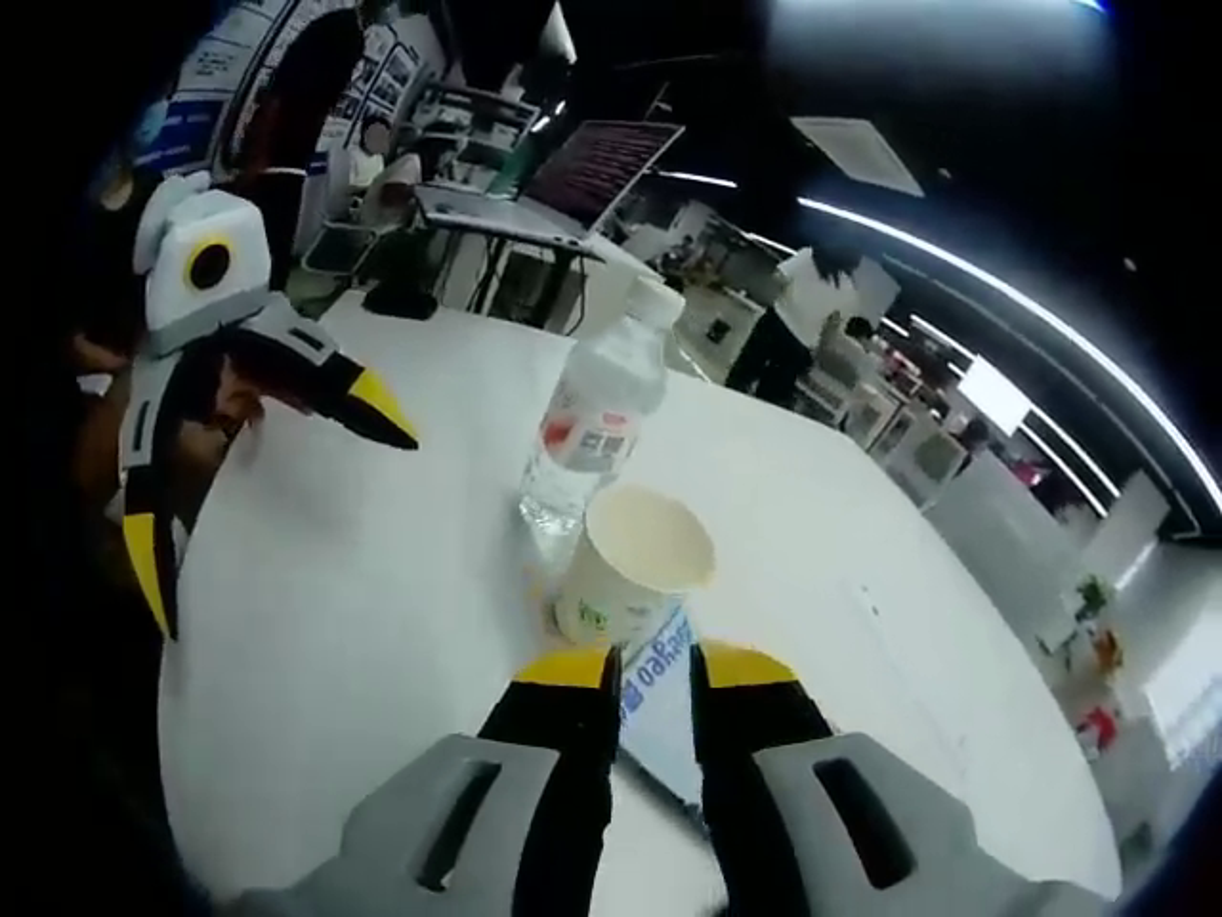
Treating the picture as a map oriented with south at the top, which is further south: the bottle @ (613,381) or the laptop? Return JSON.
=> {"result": "the laptop"}
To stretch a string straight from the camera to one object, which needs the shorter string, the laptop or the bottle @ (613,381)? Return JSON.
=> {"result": "the bottle"}
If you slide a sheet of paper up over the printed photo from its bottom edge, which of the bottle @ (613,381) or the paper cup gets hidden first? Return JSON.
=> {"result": "the paper cup"}
